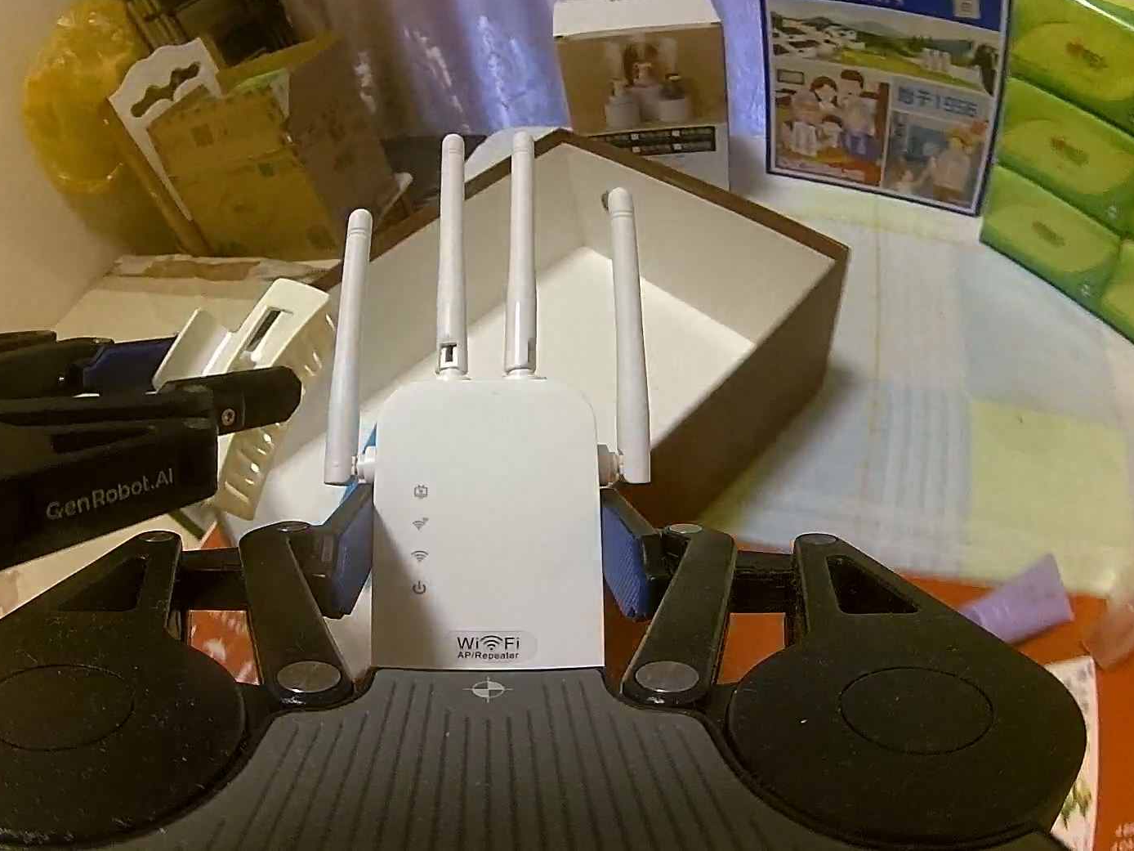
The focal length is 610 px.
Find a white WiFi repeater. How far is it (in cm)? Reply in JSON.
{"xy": [486, 472], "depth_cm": 13.1}
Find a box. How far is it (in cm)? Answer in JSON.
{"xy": [640, 55], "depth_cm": 41.9}
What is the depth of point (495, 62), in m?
1.529
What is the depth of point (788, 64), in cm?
44.3
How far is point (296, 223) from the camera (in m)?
1.172
